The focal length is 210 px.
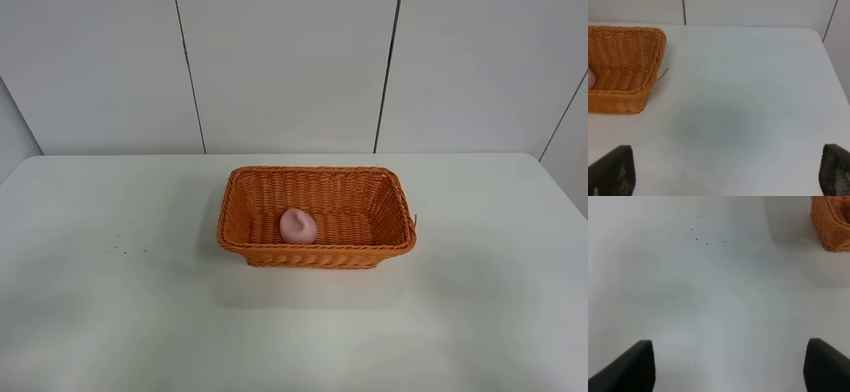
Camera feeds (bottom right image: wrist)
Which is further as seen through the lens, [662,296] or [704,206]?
[704,206]

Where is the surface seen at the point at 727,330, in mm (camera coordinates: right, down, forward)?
(13, 59, 341)

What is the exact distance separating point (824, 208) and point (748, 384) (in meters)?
0.33

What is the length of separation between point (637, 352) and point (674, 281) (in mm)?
284

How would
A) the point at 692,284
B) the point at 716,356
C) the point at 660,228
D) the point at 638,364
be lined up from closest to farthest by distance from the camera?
the point at 638,364
the point at 716,356
the point at 692,284
the point at 660,228

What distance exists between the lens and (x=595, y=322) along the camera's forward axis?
342mm

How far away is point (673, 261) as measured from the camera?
1.324ft

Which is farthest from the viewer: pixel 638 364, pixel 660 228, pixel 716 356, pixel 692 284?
pixel 660 228

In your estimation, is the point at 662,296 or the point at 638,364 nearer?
the point at 638,364

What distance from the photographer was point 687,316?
0.35m

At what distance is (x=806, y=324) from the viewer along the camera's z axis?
1.153 ft

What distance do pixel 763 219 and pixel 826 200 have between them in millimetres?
133

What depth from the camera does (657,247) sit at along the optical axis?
1.375ft

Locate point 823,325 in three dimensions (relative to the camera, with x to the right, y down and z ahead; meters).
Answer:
(0.174, 0.051, 0.352)

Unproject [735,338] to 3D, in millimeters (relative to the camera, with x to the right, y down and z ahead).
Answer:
(26, 71, 336)

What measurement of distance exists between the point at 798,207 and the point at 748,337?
34.8cm

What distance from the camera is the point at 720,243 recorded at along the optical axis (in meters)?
0.43

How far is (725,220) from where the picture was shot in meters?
0.46

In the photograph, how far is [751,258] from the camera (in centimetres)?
41.4

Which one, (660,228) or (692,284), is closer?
(692,284)

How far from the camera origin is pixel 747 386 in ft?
0.99

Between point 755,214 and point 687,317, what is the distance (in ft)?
0.94

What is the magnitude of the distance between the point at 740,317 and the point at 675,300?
11.6 cm
